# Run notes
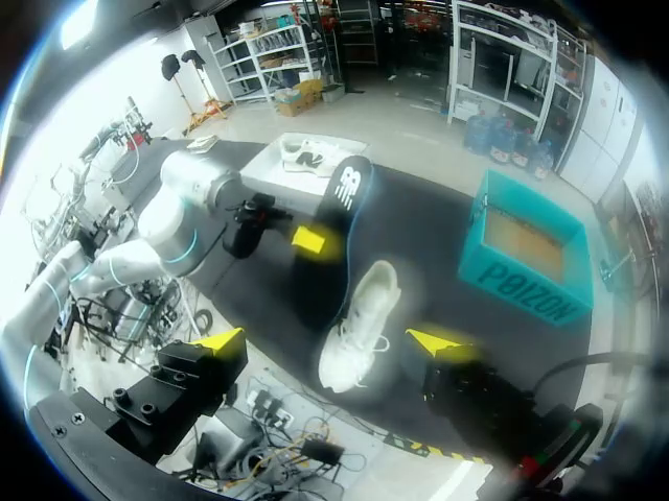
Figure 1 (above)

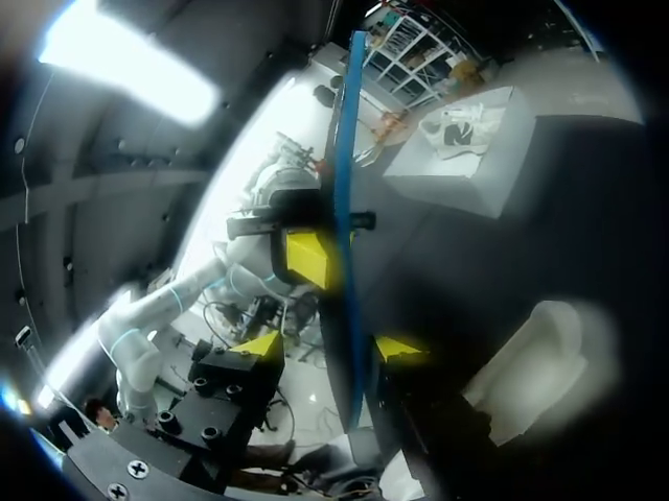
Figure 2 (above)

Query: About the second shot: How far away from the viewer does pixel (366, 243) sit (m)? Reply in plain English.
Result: Somewhere near 0.718 m.
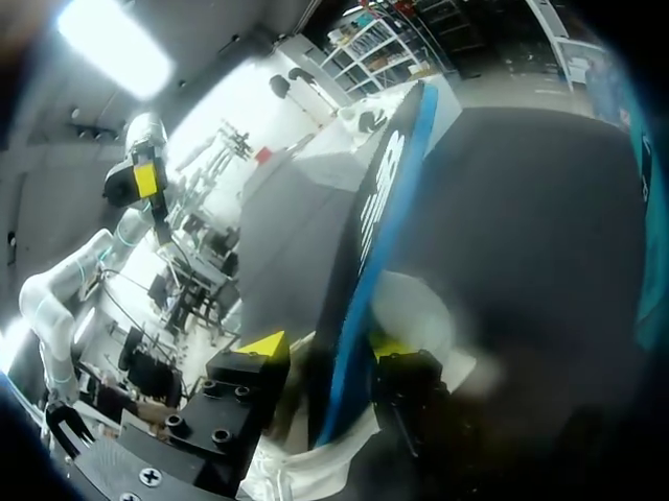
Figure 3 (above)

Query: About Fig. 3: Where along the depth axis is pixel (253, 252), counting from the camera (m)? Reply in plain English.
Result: Approximately 0.689 m.
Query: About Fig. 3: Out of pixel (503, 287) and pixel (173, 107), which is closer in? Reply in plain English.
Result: I'd say pixel (503, 287).
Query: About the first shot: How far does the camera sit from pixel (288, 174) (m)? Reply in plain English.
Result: 0.792 m from the camera.
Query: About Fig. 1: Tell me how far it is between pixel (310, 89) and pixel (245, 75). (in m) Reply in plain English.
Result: Just about 2.110 m.
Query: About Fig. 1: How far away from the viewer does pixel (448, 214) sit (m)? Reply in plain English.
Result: 0.586 m or so.
